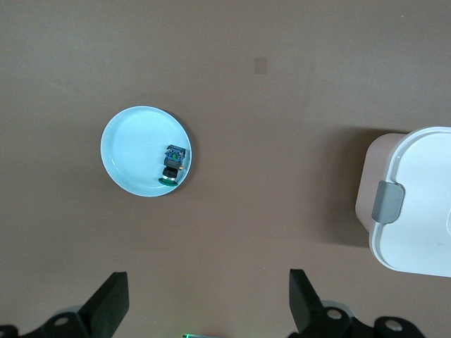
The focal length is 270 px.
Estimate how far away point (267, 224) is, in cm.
59.0
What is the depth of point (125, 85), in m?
0.532
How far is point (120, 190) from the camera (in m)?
0.585
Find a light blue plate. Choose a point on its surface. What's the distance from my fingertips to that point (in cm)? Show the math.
Where the fingertips would meet: pixel (210, 275), depth ≈ 16.4 cm
Light blue plate: pixel (137, 137), depth ≈ 55.4 cm
Ahead = object depth - fingertip depth = 55.4 - 16.4 = 39.0 cm
Right of the fingertips ≈ -17.3 cm
Down from the fingertips ≈ -13.2 cm
Total distance = sqrt(ahead^2 + right^2 + down^2) = sqrt(39.0^2 + (-17.3)^2 + (-13.2)^2) = 44.7 cm
